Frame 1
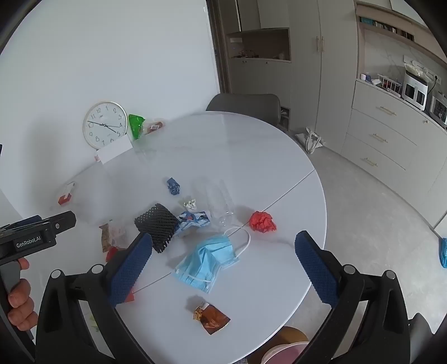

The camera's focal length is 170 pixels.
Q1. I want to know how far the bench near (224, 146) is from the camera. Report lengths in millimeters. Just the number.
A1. 692

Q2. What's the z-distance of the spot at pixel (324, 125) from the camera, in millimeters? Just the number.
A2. 1670

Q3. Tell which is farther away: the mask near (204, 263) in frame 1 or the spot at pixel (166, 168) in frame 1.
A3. spot at pixel (166, 168) in frame 1

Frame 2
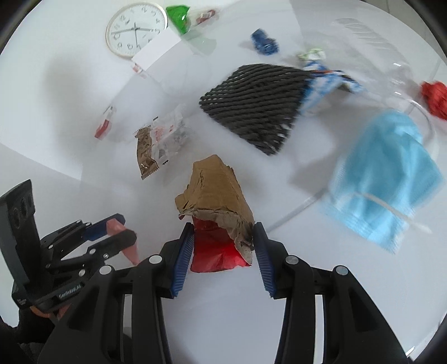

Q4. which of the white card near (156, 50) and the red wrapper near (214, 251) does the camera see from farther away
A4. white card

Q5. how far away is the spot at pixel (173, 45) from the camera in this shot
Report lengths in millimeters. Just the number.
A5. 489

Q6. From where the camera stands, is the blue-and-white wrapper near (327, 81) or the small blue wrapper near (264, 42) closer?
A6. blue-and-white wrapper

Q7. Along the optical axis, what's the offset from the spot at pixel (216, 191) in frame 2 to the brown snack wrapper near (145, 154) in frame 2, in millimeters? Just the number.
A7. 123

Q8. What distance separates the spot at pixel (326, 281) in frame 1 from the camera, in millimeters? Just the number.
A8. 62

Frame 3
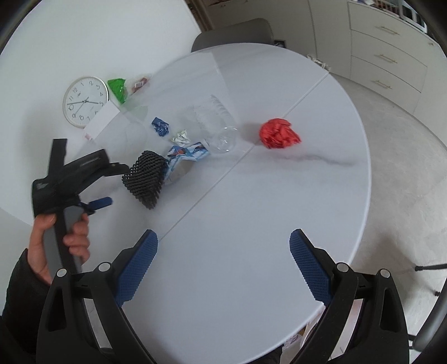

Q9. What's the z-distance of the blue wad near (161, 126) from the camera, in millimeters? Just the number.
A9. 396

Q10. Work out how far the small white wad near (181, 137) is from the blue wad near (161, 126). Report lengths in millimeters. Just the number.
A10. 95

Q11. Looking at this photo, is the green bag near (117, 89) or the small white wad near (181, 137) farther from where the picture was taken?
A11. green bag

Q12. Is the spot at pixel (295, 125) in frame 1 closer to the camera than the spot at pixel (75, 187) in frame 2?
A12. no

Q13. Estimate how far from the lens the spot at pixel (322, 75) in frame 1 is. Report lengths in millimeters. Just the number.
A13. 1325

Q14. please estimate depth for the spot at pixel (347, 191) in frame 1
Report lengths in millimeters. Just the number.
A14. 1342

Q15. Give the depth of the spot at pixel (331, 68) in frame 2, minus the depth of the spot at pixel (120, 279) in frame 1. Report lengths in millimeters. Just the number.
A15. 95

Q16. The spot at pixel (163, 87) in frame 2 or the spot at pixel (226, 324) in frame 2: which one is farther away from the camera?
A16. spot at pixel (163, 87) in frame 2

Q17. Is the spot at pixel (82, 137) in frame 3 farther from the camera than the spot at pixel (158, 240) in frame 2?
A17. yes

